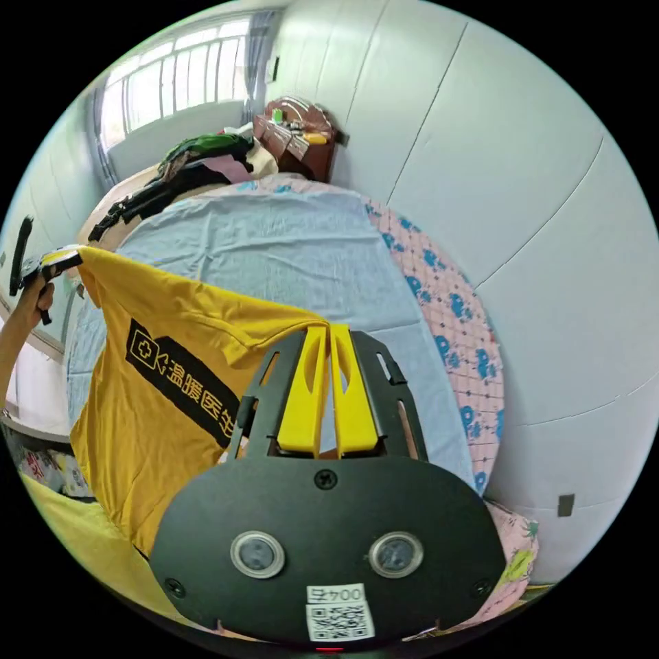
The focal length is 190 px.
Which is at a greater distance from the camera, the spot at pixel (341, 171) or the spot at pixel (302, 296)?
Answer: the spot at pixel (341, 171)
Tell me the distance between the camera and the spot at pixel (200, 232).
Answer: roughly 17.3in
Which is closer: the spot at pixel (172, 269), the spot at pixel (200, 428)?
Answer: the spot at pixel (200, 428)
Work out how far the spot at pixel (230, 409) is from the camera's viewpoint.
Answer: roughly 11.6in
